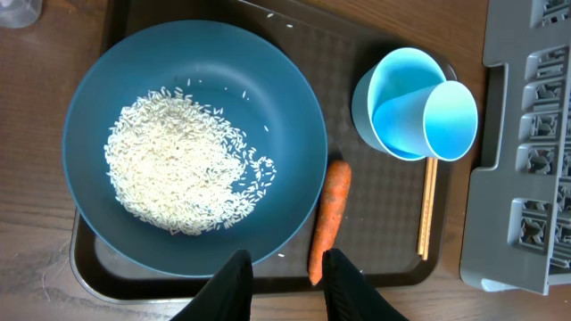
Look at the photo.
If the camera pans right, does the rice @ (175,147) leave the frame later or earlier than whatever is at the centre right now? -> Earlier.
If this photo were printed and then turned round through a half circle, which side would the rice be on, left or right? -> Right.
